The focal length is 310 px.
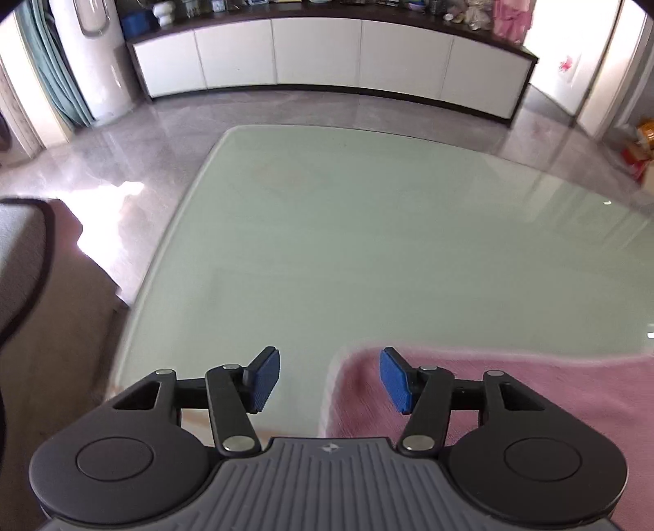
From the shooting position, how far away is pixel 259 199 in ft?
0.94

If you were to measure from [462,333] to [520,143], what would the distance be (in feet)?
4.83

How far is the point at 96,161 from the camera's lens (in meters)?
1.15

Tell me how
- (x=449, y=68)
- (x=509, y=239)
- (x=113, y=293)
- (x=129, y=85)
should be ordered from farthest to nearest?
1. (x=129, y=85)
2. (x=449, y=68)
3. (x=113, y=293)
4. (x=509, y=239)

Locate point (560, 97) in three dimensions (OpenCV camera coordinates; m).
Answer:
(1.757, -1.410, 1.512)

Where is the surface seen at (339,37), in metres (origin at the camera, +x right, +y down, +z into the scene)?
(0.044, -1.156, 1.118)

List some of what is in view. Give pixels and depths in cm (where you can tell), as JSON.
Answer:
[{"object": "pale green glass table", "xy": [368, 245]}, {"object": "pink towel", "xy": [565, 387], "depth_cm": 18.7}]

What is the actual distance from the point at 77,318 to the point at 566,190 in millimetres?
948

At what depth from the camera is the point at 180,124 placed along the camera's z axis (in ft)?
4.04

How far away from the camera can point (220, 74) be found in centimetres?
136.6

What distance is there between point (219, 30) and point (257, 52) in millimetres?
261

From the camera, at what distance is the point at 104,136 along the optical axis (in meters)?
1.28

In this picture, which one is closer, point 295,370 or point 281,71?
point 295,370

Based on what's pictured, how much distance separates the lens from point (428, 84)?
1209mm

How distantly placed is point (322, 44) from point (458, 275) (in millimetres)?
1471

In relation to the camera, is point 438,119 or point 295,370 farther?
point 438,119

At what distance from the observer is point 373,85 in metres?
1.30

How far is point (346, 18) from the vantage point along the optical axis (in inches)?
40.30
